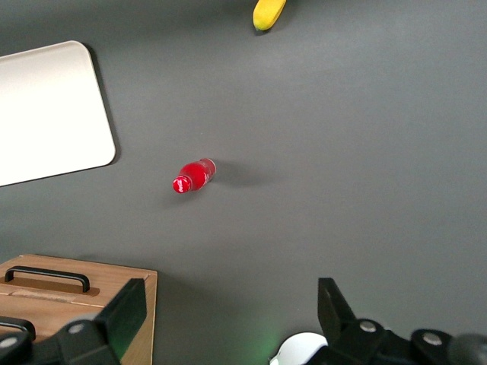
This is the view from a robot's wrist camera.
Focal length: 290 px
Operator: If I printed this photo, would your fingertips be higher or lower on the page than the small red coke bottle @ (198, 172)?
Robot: lower
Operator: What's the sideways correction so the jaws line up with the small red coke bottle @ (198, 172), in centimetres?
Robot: left by 7.6 centimetres
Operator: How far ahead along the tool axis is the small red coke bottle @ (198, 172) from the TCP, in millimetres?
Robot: 363 millimetres
